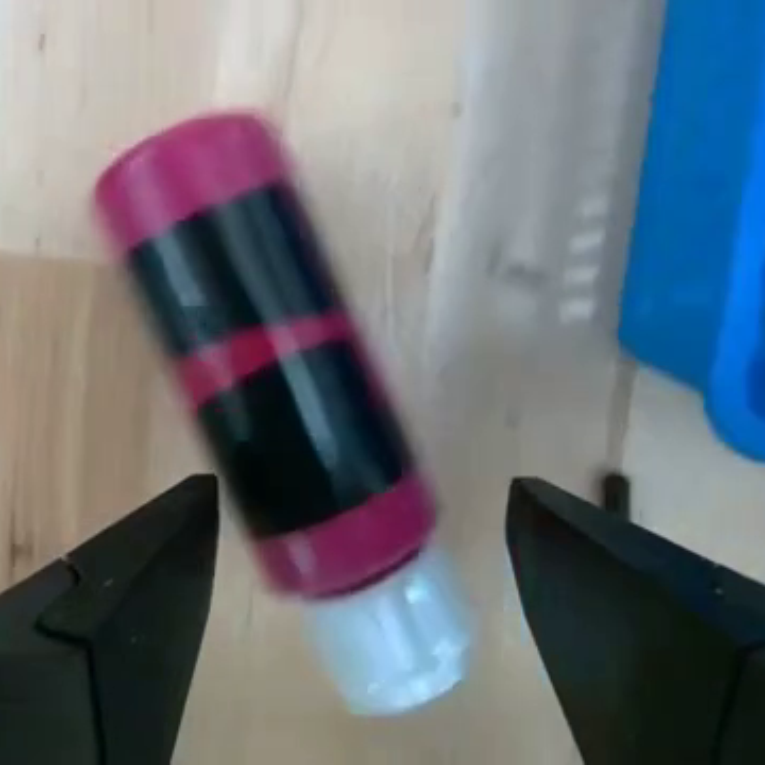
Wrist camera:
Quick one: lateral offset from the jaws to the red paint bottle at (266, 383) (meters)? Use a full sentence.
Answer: Measured left/right from the fingertips, the red paint bottle at (266, 383) sits 0.016 meters to the left.
